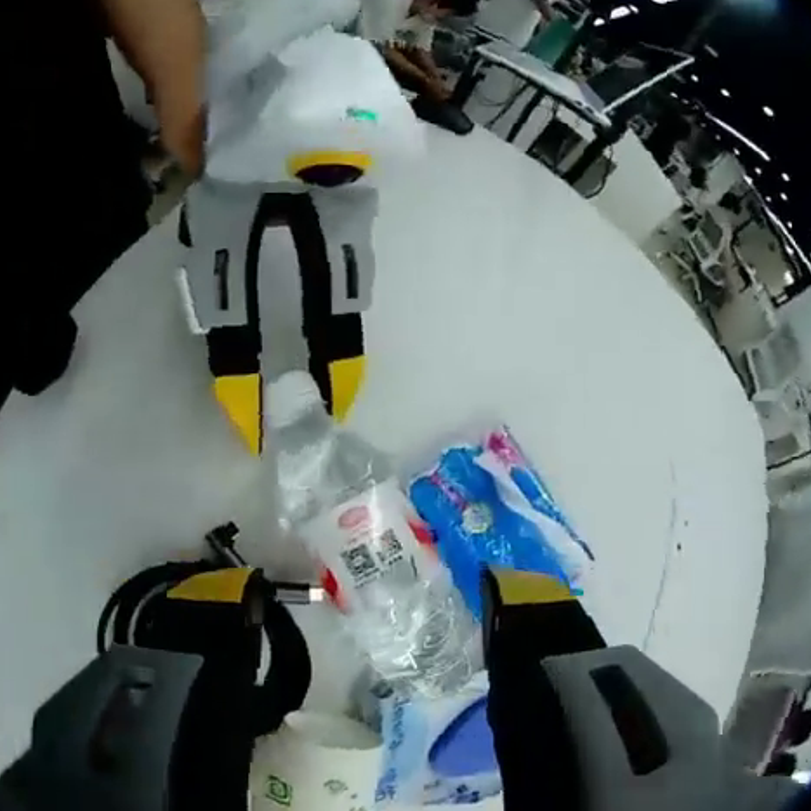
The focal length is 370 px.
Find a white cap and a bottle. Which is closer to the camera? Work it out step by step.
White cap: pixel (292, 393), depth ≈ 17.7 cm
Bottle: pixel (342, 504), depth ≈ 15.3 cm
Comparison: 15.3 < 17.7
Answer: bottle
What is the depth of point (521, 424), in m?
0.26
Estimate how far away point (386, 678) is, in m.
0.16
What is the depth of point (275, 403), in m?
0.18
